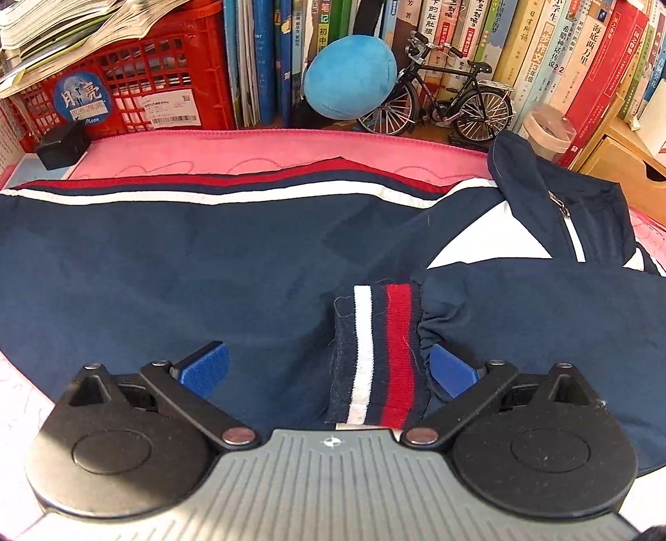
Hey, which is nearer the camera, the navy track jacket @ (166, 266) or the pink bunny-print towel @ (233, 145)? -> The navy track jacket.
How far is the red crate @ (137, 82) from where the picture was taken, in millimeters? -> 208 millimeters.
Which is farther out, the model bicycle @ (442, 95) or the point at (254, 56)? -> The model bicycle @ (442, 95).
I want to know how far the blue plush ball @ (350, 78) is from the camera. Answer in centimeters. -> 19.4 centimeters.
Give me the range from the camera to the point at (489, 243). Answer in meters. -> 0.198 meters.
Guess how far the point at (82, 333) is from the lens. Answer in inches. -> 6.5 inches.
